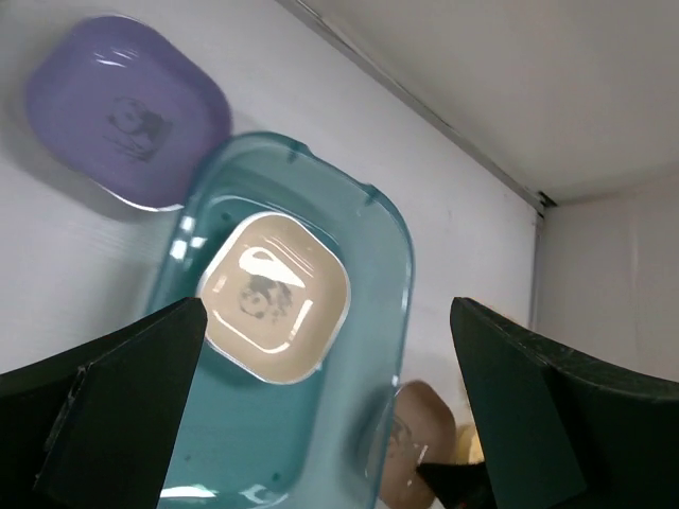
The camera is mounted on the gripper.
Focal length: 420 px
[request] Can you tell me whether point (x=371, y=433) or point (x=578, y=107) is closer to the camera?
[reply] point (x=371, y=433)
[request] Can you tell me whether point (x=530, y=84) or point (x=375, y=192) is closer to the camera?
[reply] point (x=375, y=192)
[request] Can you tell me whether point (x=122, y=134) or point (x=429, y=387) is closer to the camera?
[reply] point (x=122, y=134)
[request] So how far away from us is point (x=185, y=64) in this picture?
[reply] around 36.8 cm
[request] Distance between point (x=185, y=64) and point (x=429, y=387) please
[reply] around 47.0 cm
